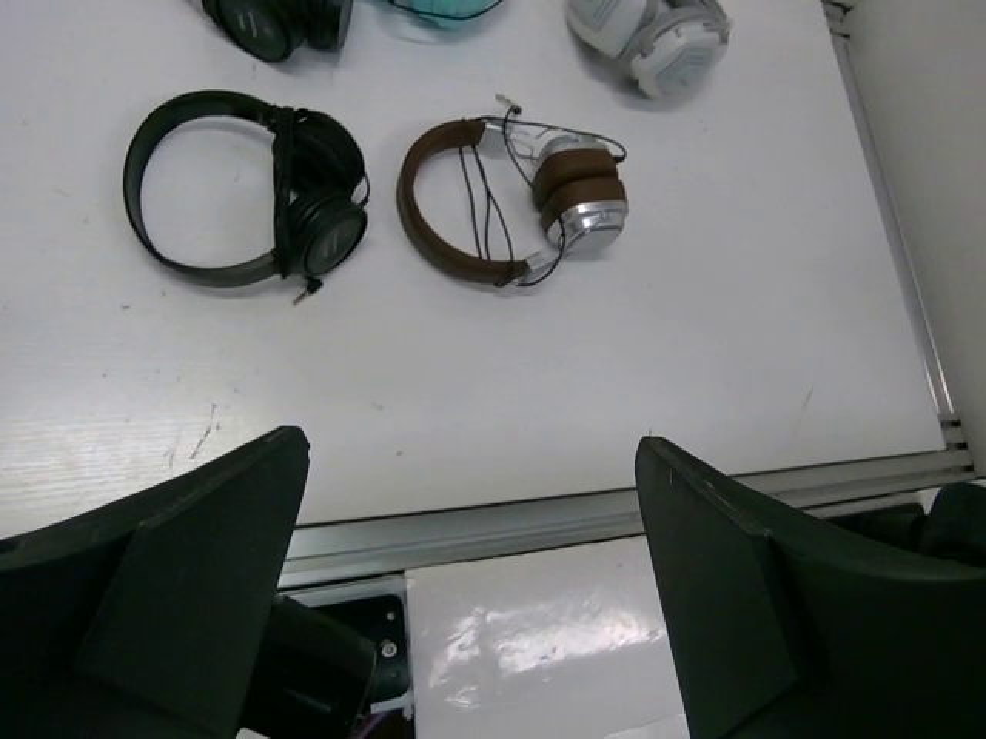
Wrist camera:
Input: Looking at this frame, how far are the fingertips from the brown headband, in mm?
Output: Distance from the claw tips to the brown headband is estimated at 450 mm.
